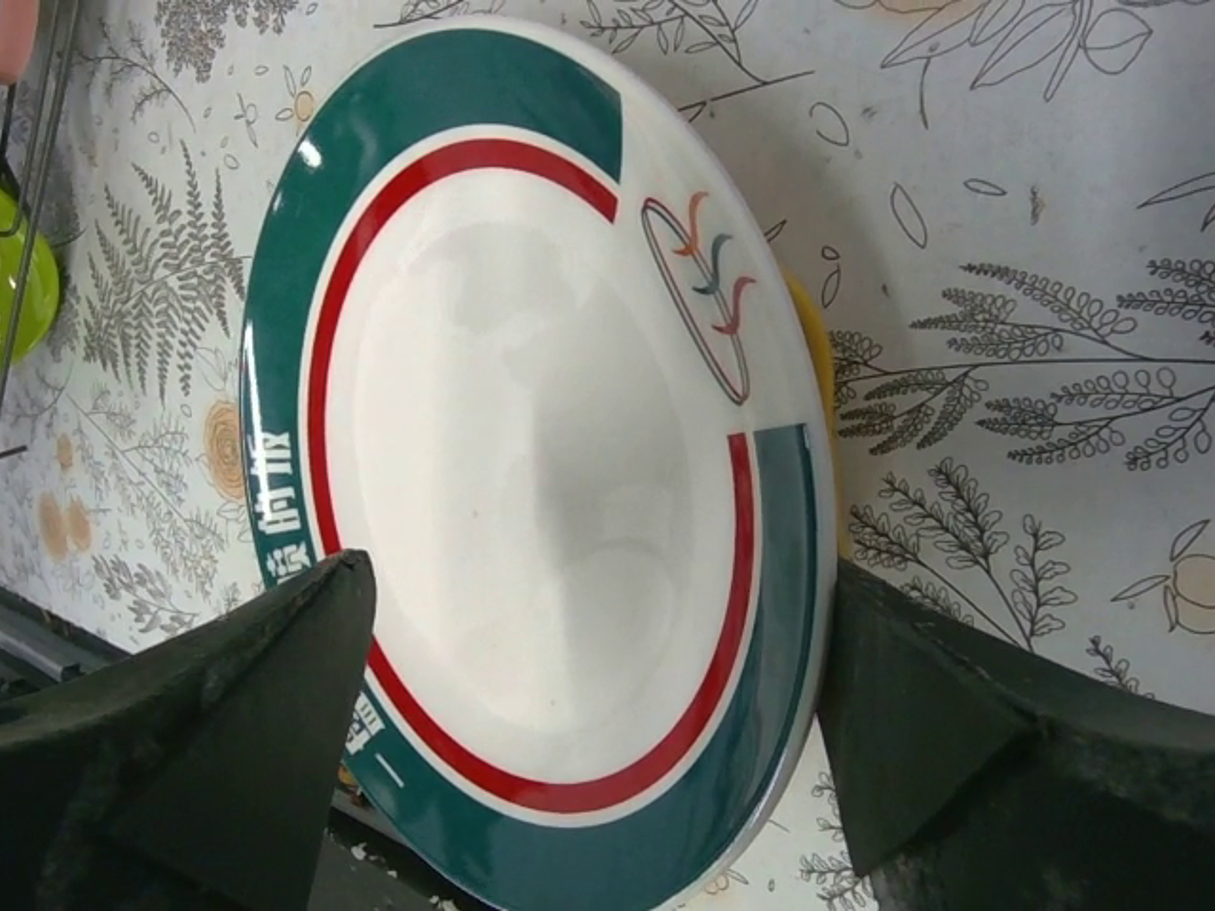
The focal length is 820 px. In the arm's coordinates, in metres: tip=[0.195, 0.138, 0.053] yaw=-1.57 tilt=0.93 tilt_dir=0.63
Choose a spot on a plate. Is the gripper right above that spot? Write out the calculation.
Plate: at (530, 397)
Spot straight below the gripper: (674, 532)
Offset right in the picture ~ -0.043 m
Offset up in the picture ~ 0.025 m
Picture right, in the arm's axes = (cos(yaw), sin(yaw)) = (cos(-1.57), sin(-1.57)) = (0.001, -1.000)
Picture up, in the arm's axes = (-sin(yaw), cos(yaw)) = (1.000, 0.001)
Move = offset right * picture right + offset up * picture up = -0.043 * (0.001, -1.000) + 0.025 * (1.000, 0.001) = (0.025, 0.043) m
Goal = tip + move = (0.195, 0.138) + (0.025, 0.043) = (0.220, 0.181) m
Length of the move = sqrt(0.025**2 + 0.043**2) = 0.050 m
Lined up (within 0.02 m)? 0.050 >= 0.02, so no
